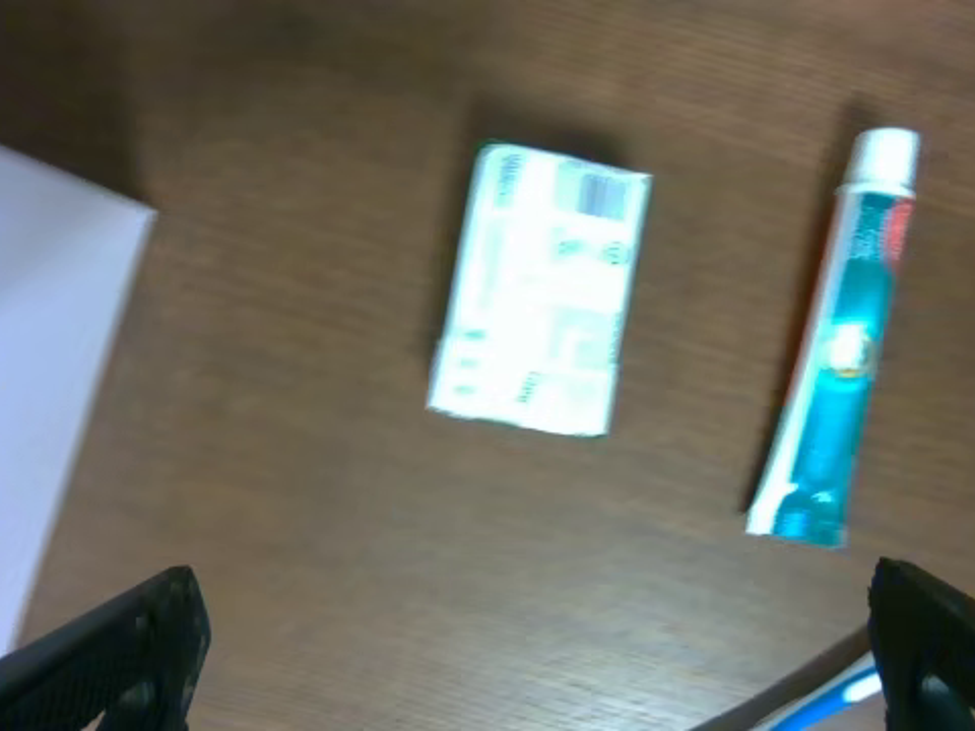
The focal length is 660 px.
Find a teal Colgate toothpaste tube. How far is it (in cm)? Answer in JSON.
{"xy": [799, 506], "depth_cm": 23.5}
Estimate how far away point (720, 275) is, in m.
0.243
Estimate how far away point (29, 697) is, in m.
0.063
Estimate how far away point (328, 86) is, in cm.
23.3
